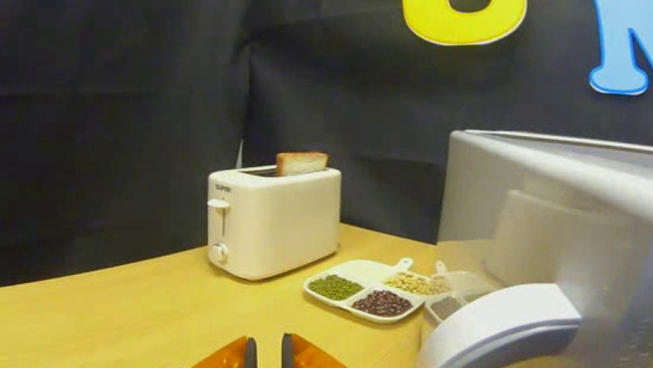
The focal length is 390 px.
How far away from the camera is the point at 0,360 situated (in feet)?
0.662

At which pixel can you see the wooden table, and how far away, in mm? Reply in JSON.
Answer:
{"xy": [75, 338], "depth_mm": 285}

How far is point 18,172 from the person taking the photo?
0.573 m

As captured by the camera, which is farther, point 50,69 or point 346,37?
point 346,37

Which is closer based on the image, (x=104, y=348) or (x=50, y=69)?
(x=104, y=348)

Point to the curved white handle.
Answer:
[487, 338]

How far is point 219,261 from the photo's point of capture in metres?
0.534

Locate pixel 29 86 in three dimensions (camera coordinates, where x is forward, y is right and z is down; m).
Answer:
(0.559, -0.551, -0.216)

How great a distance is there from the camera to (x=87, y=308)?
1.149 feet

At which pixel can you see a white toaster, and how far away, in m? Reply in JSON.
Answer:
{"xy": [272, 221], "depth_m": 0.528}

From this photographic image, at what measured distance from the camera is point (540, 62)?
1.938 feet

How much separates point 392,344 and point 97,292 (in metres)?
0.352

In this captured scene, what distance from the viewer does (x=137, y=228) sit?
0.810m

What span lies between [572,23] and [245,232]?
68.1 centimetres

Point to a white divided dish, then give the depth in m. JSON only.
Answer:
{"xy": [367, 290], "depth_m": 0.500}

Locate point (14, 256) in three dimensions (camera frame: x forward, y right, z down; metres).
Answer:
(0.580, -0.609, 0.167)

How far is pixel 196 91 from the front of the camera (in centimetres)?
88.2

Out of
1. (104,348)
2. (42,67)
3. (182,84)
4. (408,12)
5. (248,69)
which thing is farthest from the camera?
(248,69)

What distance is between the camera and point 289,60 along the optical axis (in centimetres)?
93.1

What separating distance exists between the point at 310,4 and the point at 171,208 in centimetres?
67.2

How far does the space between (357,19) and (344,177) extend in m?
0.412
